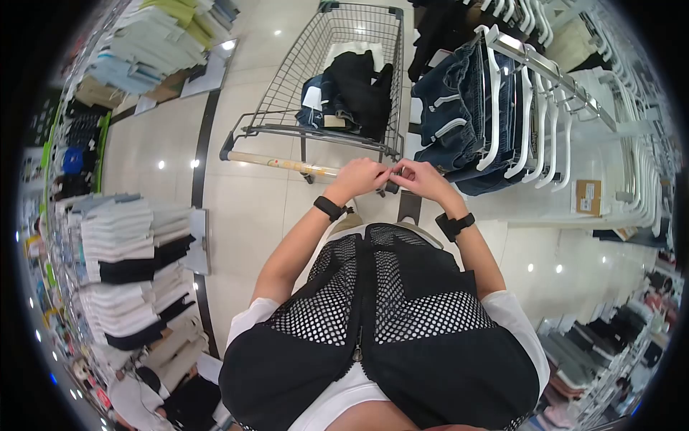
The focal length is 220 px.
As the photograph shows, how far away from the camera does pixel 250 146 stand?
4.081 ft

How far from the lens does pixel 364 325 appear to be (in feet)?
0.728

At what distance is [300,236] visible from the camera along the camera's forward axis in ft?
1.432

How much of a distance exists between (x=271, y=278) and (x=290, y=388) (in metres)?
0.264

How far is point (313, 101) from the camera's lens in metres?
0.782

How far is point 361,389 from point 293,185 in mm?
1418

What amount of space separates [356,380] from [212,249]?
69.70 inches

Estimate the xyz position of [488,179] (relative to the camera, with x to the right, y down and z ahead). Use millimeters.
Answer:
(359, -114, 502)

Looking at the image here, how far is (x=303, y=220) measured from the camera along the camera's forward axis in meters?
0.449

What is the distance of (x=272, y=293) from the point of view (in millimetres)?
397

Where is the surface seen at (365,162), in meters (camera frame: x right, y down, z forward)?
(0.027, -0.136, 0.486)

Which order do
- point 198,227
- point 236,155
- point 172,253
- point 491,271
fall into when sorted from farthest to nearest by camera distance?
point 198,227, point 172,253, point 236,155, point 491,271

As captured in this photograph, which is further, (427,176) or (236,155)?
(236,155)

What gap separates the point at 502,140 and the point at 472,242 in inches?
9.00

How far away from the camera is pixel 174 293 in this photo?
0.952 meters

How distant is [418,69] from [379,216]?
0.924 meters

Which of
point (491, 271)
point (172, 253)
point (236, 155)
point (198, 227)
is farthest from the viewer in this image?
point (198, 227)

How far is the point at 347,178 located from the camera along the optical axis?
484 mm

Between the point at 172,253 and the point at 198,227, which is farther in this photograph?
the point at 198,227

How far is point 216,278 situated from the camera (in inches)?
61.91

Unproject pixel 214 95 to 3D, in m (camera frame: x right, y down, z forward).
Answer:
(-1.179, -1.085, 1.375)

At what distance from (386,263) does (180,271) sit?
1.351m

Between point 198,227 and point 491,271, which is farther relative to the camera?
point 198,227
